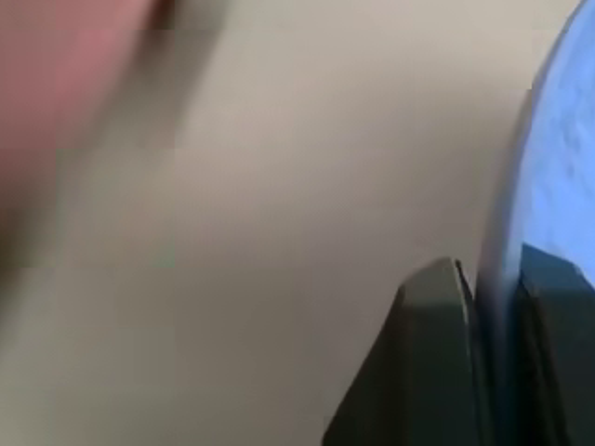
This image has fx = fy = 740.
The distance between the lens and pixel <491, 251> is 8.4 cm.
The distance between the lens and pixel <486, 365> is 7.7 cm.
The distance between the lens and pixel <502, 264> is 8.0 cm.
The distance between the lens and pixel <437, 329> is 7.2 cm.
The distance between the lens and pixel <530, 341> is 7.2 cm.
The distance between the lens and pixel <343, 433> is 6.8 cm.
